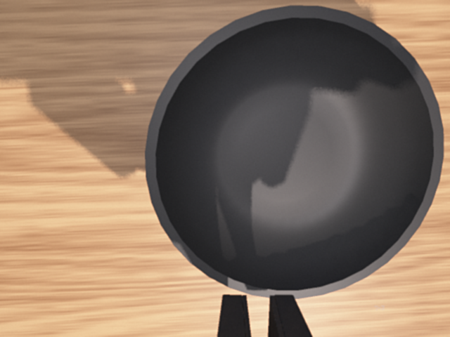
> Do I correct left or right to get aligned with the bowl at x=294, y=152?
right
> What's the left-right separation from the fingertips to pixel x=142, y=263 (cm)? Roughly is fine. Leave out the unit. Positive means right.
-4
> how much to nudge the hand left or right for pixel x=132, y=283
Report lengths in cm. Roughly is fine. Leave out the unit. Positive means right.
-4
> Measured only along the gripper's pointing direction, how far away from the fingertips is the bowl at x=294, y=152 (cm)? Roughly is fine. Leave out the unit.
3
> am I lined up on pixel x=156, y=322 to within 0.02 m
No
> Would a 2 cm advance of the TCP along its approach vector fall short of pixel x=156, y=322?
Yes
